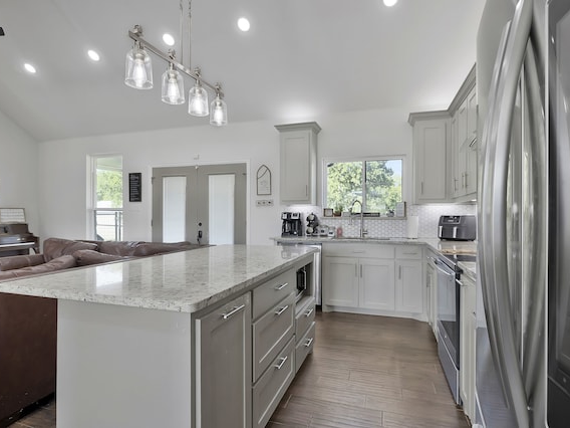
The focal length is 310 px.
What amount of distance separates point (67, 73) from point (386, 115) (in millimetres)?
4900

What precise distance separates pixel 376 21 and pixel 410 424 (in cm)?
368

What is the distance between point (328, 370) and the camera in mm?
2545

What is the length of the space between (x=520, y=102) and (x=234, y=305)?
46.5 inches

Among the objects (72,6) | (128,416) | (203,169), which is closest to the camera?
(128,416)

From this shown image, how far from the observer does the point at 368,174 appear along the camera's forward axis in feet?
15.0

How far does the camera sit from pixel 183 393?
1.10 metres

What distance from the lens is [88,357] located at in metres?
1.24

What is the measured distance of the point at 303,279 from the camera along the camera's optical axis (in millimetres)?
2607

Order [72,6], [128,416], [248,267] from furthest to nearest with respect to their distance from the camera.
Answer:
[72,6]
[248,267]
[128,416]

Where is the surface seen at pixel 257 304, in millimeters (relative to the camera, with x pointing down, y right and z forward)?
(457, -138, 1577)

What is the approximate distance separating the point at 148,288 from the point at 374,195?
151 inches

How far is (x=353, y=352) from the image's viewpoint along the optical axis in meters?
2.89

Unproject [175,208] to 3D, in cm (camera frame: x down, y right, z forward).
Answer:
(-10, -195, 560)

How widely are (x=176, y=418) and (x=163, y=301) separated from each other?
1.39 ft

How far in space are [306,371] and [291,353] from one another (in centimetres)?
52

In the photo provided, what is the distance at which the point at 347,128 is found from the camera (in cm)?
463

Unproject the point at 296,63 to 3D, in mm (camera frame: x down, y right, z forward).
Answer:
(-1922, 151, 4006)

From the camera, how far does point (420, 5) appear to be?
316 centimetres

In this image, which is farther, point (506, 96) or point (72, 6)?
point (72, 6)

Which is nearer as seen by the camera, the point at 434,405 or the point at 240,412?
the point at 240,412

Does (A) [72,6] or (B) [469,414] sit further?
(A) [72,6]

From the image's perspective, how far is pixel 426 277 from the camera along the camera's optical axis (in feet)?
11.8
